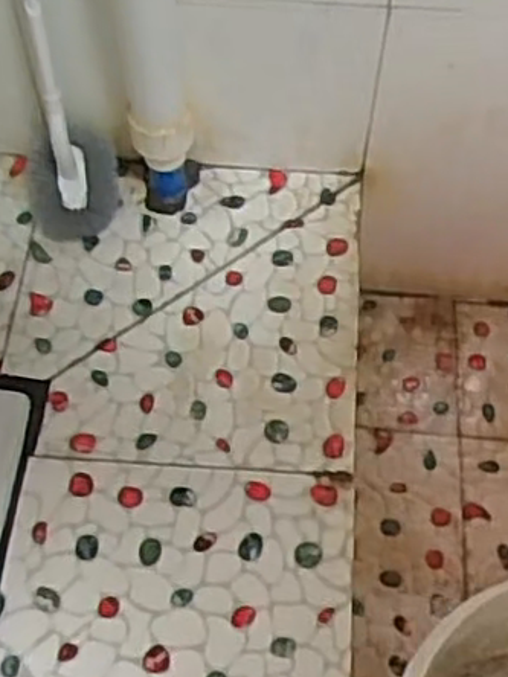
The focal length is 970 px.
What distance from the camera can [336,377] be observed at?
80.9cm

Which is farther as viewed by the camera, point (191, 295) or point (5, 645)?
point (191, 295)

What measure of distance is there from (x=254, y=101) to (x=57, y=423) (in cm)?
32.1

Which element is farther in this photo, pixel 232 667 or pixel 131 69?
pixel 131 69

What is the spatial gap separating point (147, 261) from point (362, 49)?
268 mm

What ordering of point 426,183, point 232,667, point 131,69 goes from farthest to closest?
point 426,183 → point 131,69 → point 232,667

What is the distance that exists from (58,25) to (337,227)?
308 millimetres

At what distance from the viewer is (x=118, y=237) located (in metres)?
0.877

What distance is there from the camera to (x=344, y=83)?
80.3cm

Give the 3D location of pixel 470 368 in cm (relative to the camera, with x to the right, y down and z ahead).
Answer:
(23.1, 3.0, 105.5)

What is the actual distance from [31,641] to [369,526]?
0.366 meters

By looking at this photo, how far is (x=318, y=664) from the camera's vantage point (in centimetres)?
70.9

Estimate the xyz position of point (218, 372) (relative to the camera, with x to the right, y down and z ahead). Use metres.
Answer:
(-0.029, 0.028, 0.818)

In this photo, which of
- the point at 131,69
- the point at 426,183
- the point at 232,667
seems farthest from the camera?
the point at 426,183

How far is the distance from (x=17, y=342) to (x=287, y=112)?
310 mm

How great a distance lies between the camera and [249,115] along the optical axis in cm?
84.7

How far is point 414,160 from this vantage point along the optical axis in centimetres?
89.1

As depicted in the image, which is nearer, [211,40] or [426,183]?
[211,40]

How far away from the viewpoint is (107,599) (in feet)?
2.405

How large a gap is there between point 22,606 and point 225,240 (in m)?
0.351

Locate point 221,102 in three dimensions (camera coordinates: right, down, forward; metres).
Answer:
(-0.028, -0.207, 0.836)

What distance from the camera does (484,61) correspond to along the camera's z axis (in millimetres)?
767

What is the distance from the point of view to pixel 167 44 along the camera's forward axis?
30.40 inches
